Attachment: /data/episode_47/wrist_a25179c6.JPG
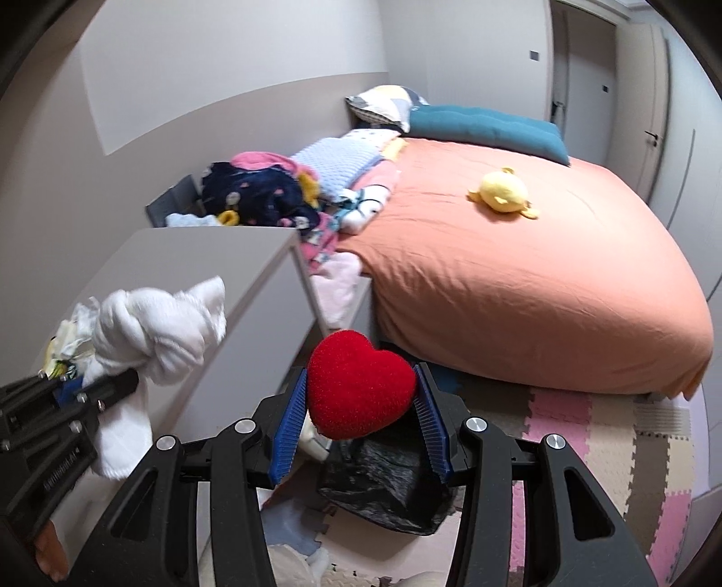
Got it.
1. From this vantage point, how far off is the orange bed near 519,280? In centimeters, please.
66 cm
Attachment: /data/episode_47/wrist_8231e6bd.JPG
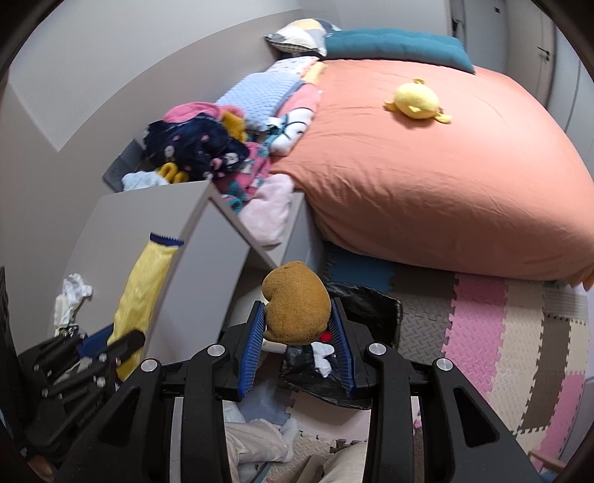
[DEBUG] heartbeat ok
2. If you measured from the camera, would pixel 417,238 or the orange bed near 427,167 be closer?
the orange bed near 427,167
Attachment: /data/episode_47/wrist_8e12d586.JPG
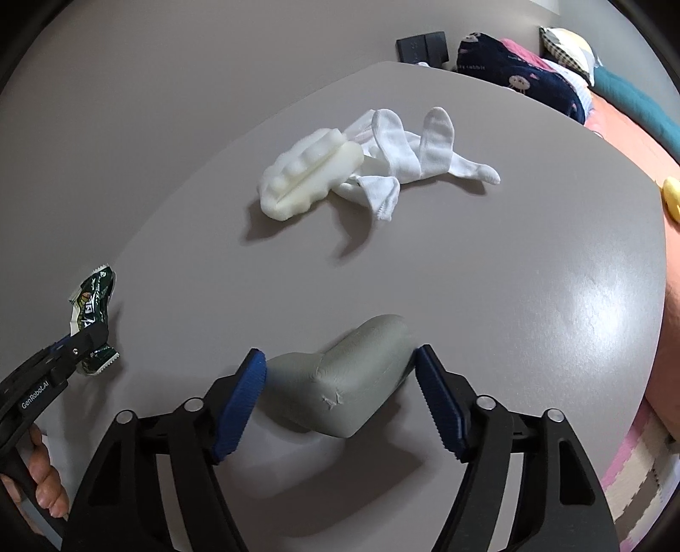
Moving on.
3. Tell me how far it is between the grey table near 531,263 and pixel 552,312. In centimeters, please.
3 cm
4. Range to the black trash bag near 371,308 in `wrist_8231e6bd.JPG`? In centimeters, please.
70 cm
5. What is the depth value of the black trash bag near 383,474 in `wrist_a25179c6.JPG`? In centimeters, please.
74 cm
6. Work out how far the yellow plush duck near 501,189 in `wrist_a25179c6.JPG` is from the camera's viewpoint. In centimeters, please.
80 cm
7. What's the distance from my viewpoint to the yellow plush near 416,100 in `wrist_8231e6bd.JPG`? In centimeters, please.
61 cm
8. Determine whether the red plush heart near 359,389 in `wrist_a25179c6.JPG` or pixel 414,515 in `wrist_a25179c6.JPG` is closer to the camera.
the red plush heart near 359,389 in `wrist_a25179c6.JPG`
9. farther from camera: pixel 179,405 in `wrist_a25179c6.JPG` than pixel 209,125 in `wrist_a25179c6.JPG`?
no
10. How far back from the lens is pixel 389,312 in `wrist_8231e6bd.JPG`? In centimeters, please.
66 cm
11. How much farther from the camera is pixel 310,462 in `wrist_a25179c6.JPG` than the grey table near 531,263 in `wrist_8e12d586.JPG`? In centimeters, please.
68 cm
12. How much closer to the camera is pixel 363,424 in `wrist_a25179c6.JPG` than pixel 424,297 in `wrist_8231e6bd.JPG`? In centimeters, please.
72 cm
